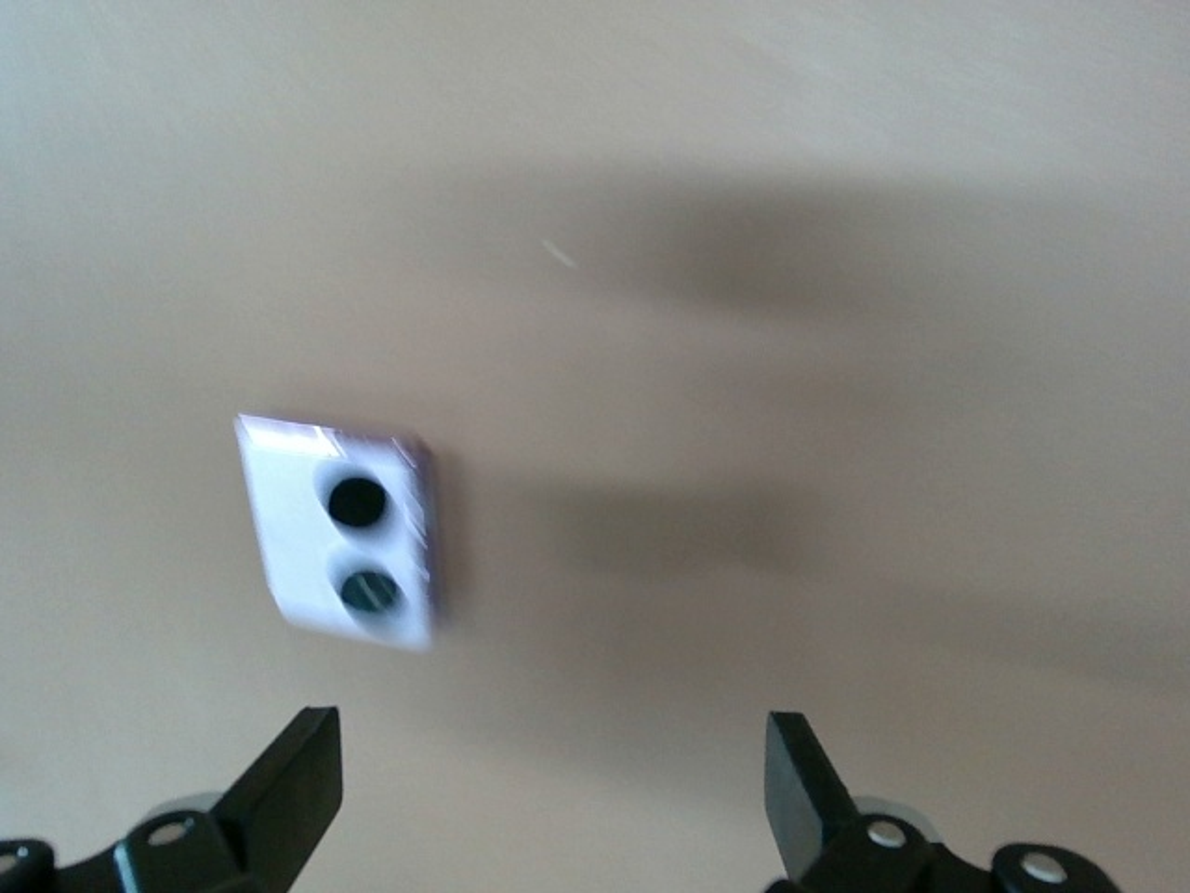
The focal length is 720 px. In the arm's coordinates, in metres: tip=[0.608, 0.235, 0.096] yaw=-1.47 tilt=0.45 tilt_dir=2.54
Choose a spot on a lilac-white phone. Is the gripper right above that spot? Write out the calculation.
Lilac-white phone: pixel (343, 531)
Where the gripper would land: (654, 519)
Error right in the image: about -0.124 m
Error up in the image: about -0.019 m
Image right, in the arm's axes = (cos(yaw), sin(yaw)) = (cos(-1.47), sin(-1.47)) = (0.101, -0.995)
Image up, in the arm's axes = (-sin(yaw), cos(yaw)) = (0.995, 0.101)
Move = error right * image right + error up * image up = -0.124 * (0.101, -0.995) + (-0.019) * (0.995, 0.101) = (-0.031, 0.121) m
Target = tip + move = (0.608, 0.235) + (-0.031, 0.121) = (0.577, 0.356) m
Length of the move = sqrt((-0.031)^2 + 0.121^2) = 0.125 m
Lined up (within 0.02 m)? 0.125 >= 0.02, so no
